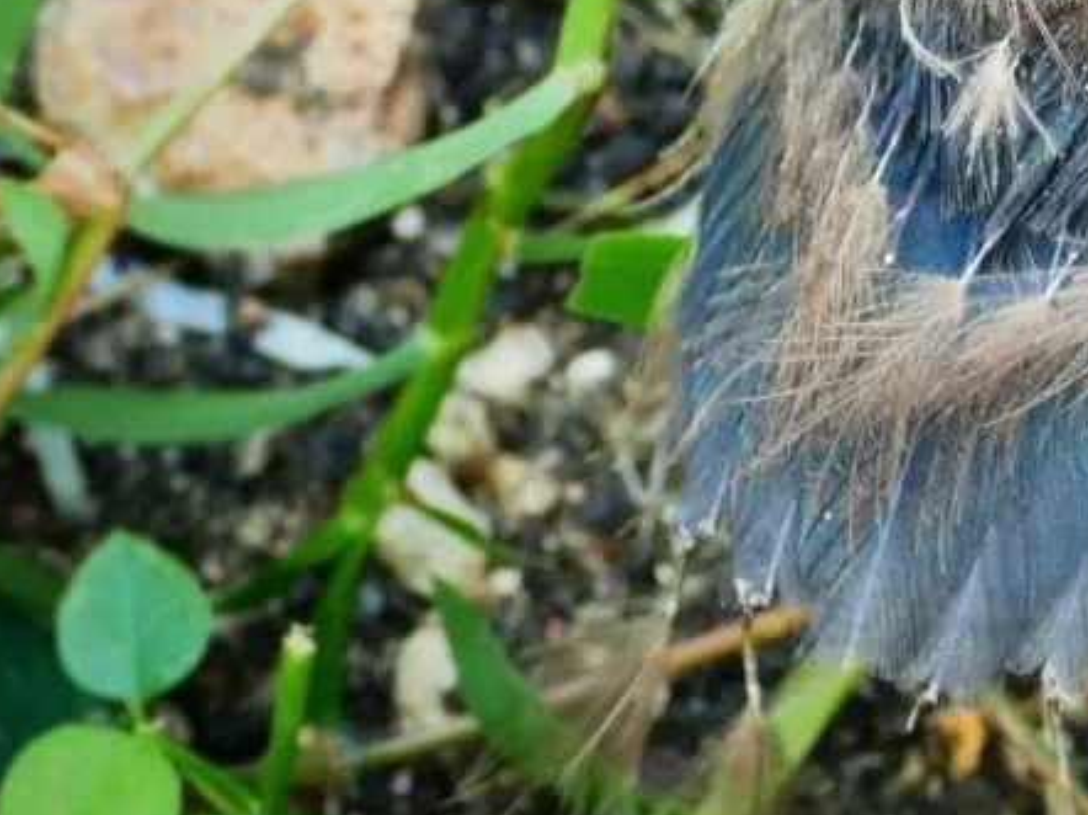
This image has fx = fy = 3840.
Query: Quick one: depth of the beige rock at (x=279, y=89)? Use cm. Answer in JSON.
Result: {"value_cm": 44}
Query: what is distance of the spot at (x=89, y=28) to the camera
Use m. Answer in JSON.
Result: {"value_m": 0.44}
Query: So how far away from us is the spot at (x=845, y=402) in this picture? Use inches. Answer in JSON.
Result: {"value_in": 14}
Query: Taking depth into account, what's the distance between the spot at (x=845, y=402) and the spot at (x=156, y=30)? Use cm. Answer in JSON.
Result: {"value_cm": 13}
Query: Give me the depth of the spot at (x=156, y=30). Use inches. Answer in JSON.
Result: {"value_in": 17}
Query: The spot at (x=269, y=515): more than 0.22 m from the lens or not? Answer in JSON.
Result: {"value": true}
